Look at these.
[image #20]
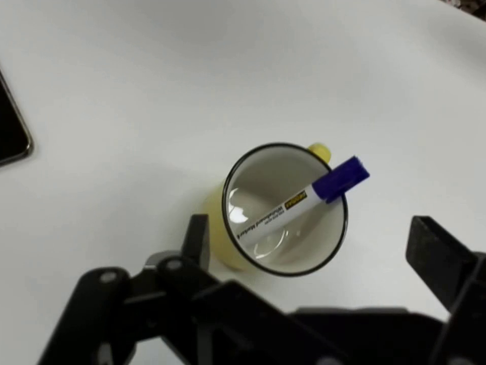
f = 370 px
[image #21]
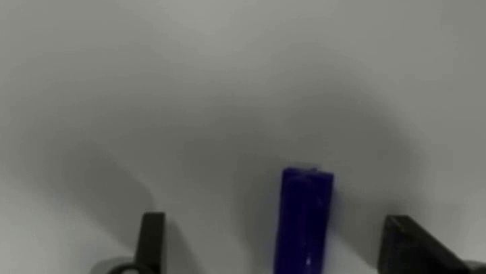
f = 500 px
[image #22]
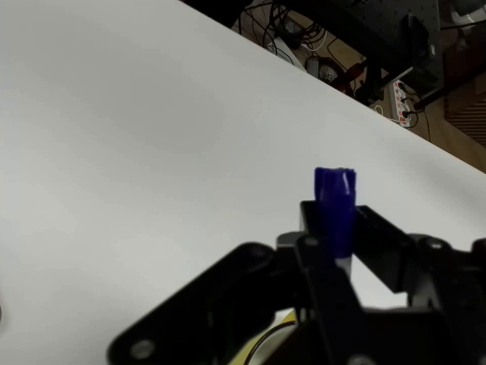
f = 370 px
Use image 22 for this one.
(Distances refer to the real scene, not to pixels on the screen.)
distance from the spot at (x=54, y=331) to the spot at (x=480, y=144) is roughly 2470 mm
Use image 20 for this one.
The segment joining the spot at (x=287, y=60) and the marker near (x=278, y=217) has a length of 192 mm.
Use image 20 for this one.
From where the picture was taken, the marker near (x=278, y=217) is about 282 mm away.
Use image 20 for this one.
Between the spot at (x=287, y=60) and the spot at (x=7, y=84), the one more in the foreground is the spot at (x=7, y=84).
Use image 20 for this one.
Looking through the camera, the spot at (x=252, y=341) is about 78 mm away.
